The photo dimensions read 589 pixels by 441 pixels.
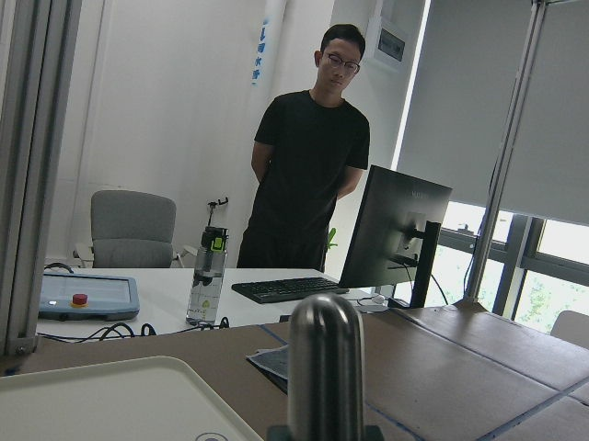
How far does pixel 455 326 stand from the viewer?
1047 millimetres

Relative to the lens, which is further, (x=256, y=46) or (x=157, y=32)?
(x=256, y=46)

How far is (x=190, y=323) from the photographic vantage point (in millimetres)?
1006

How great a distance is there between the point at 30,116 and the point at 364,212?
0.747 meters

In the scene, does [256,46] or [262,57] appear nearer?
[262,57]

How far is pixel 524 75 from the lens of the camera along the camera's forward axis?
3.983ft

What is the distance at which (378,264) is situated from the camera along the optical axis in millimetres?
1164

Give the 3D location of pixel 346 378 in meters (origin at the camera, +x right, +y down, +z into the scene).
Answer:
(0.013, 0.038, 0.105)

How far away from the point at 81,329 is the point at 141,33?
200.8 centimetres

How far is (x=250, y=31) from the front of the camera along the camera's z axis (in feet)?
9.068

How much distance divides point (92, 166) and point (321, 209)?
1.379m

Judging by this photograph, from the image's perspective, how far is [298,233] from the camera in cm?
175.5

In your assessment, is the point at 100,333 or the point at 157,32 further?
the point at 157,32

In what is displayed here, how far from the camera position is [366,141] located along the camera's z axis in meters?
1.744

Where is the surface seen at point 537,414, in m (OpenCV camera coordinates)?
(0.370, 0.294, 0.652)

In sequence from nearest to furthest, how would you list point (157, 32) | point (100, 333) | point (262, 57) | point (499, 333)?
point (100, 333) < point (499, 333) < point (157, 32) < point (262, 57)

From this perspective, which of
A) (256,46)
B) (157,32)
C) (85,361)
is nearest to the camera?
(85,361)

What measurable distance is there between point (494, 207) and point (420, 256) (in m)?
0.261

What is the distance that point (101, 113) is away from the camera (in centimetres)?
232.1

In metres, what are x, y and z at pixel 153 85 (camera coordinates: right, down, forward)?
(-0.814, -0.789, 2.460)

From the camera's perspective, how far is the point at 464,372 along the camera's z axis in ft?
2.508

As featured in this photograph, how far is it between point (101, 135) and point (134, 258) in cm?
71.2

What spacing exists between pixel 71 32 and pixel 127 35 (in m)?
2.104
